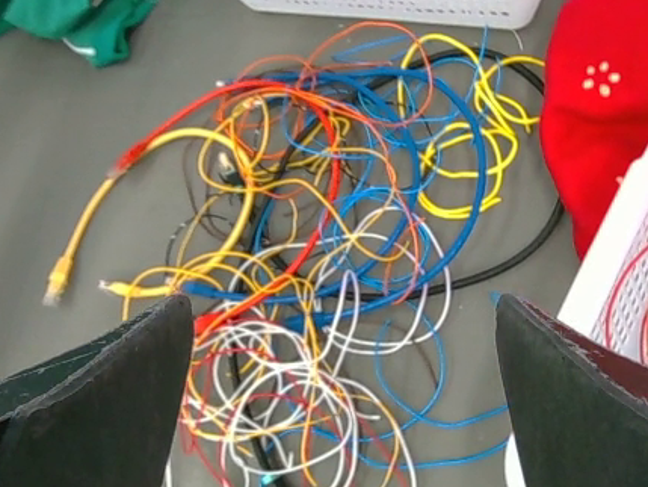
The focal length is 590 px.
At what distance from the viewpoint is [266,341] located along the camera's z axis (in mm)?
446

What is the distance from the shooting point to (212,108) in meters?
0.556

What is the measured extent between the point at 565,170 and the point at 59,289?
16.65 inches

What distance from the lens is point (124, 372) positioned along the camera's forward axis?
0.106m

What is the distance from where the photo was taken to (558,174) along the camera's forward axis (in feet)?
1.345

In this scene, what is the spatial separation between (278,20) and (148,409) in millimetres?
520

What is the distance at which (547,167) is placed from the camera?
441mm

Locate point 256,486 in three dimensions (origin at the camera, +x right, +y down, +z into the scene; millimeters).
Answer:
(-47, 169, 420)

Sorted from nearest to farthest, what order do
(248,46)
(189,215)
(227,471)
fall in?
(227,471) → (189,215) → (248,46)

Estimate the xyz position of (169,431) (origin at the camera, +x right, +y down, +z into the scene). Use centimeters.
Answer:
(-3.3, 4.1, 13.2)

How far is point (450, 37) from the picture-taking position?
0.505 meters

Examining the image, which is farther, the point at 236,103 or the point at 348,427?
the point at 236,103

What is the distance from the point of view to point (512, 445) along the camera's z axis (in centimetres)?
28.5

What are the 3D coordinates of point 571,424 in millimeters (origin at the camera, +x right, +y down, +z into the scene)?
(42, 30, 97)

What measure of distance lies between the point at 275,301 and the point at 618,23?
0.309 m

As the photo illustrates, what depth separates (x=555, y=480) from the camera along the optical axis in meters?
0.106

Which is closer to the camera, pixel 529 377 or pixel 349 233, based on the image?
pixel 529 377

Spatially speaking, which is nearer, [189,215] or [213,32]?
[189,215]

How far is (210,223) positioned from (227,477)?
203 millimetres

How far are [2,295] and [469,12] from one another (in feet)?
1.566

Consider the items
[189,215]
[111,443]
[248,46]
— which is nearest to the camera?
[111,443]

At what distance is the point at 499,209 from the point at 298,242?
0.159 metres

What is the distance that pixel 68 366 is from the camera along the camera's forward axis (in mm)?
99
